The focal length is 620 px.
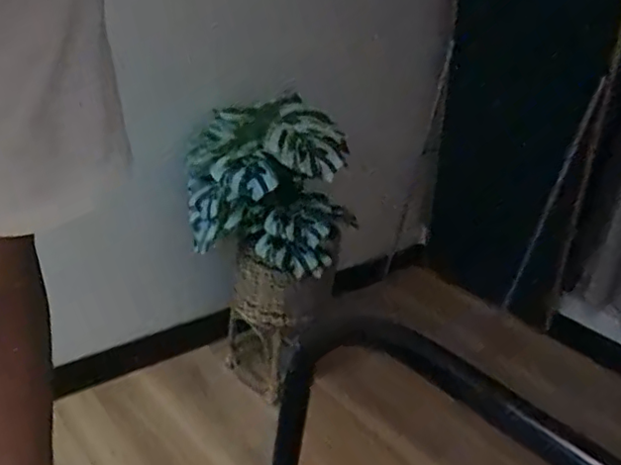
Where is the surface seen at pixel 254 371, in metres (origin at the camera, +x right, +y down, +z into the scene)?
(-0.130, 0.320, 1.428)

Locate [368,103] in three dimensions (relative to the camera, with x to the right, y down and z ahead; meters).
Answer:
(0.116, -0.258, 1.256)

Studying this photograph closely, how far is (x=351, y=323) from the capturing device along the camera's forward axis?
135.8 cm

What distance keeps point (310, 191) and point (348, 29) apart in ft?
1.082

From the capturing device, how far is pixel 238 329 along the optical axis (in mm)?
1459

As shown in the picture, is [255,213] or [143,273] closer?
[255,213]

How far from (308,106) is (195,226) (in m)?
0.342

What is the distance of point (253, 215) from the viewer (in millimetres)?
1210

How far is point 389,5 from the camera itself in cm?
116.9

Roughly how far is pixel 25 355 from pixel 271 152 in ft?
2.655

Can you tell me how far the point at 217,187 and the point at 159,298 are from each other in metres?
0.375

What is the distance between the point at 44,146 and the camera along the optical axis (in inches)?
10.70

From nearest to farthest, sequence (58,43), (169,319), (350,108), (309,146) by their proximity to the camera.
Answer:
(58,43), (309,146), (350,108), (169,319)

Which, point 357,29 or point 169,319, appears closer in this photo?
point 357,29

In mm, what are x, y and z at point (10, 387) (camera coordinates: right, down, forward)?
(-179, 93, 362)

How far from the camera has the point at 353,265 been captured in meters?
1.362

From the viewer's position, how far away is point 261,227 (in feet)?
3.954

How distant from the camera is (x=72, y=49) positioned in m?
0.262

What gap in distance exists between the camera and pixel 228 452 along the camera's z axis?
1.278 m

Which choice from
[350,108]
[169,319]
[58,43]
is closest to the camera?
[58,43]

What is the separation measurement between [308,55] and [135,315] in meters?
0.702

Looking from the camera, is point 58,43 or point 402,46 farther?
point 402,46

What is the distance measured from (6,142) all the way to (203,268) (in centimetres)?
114.3
